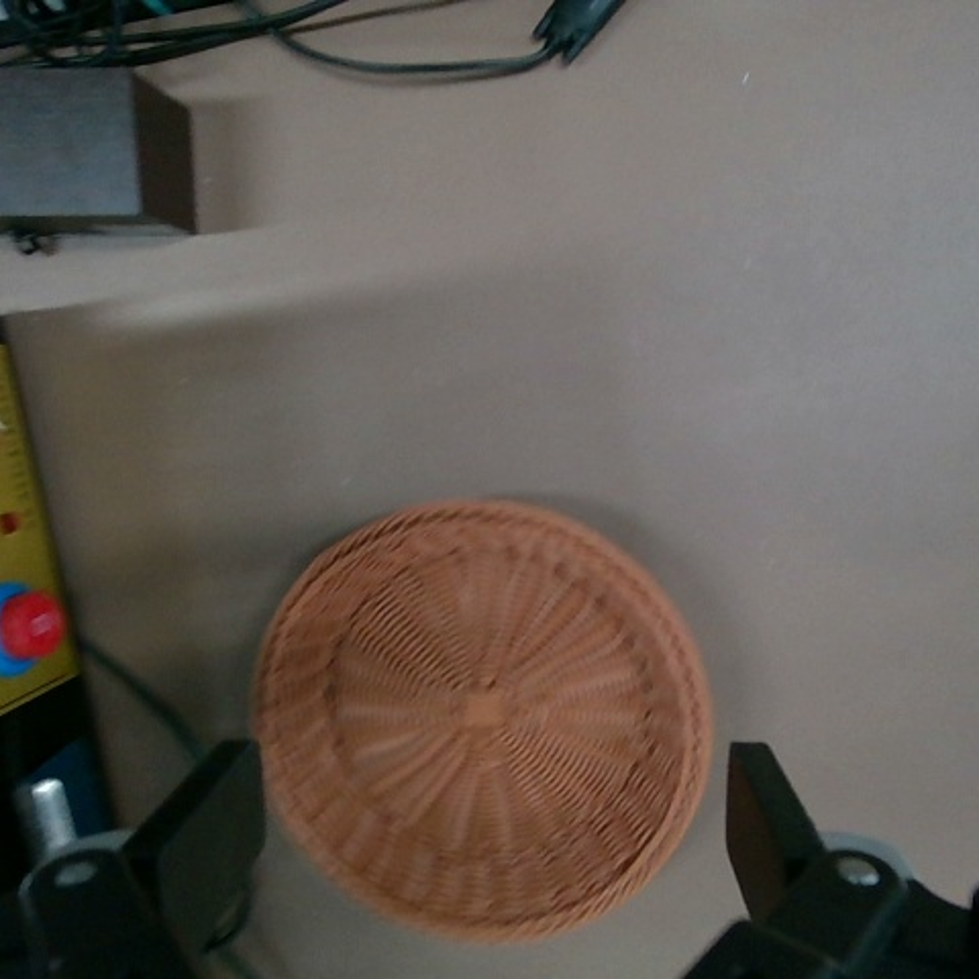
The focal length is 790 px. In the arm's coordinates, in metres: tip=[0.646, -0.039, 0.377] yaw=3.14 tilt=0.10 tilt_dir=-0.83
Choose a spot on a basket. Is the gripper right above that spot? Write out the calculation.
Basket: pixel (484, 694)
Spot straight below the gripper: (572, 538)
Error right in the picture ~ -0.063 m
Error up in the picture ~ -0.112 m
Picture right, in the arm's axes = (cos(yaw), sin(yaw)) = (cos(3.14), sin(3.14)) = (-1.000, 0.002)
Picture up, in the arm's axes = (-sin(yaw), cos(yaw)) = (-0.002, -1.000)
Move = error right * picture right + error up * picture up = -0.063 * (-1.000, 0.002) + (-0.112) * (-0.002, -1.000) = (0.063, 0.112) m
Target = tip + move = (0.646, -0.039) + (0.063, 0.112) = (0.709, 0.073) m
Length of the move = sqrt(0.063**2 + 0.112**2) = 0.129 m
Lined up (within 0.02 m)? 0.129 >= 0.02, so no
